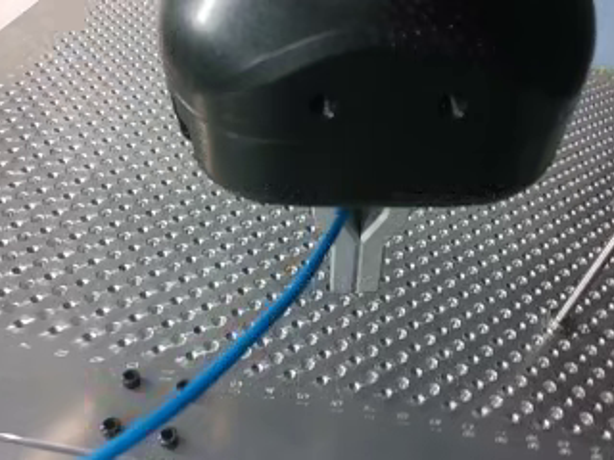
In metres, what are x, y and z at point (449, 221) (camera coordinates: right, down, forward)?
(0.123, -0.007, 0.500)

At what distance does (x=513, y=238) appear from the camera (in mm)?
497

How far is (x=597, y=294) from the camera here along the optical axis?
18.18 inches

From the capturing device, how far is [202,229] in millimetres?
434

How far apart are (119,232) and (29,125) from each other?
0.154m

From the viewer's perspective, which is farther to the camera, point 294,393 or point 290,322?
point 290,322

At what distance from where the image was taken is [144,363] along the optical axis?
337 mm

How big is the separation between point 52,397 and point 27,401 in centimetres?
1.2

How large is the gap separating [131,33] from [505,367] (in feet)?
1.726

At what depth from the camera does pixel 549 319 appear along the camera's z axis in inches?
16.82

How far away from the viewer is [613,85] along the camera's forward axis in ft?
2.695

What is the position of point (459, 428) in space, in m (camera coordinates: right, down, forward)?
(0.090, 0.118, 0.341)

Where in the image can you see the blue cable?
(231, 351)

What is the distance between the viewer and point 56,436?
295 millimetres

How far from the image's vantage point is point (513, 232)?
0.504 metres

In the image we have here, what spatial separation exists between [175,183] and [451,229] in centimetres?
23.1

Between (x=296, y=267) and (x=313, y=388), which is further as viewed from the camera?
(x=296, y=267)

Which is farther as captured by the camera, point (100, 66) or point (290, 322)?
point (100, 66)
